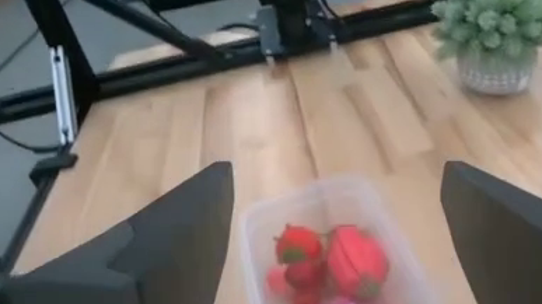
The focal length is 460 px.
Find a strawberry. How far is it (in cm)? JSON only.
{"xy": [297, 247], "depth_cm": 38.1}
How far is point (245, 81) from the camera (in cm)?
71.6
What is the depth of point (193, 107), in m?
0.678
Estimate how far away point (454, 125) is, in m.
0.532
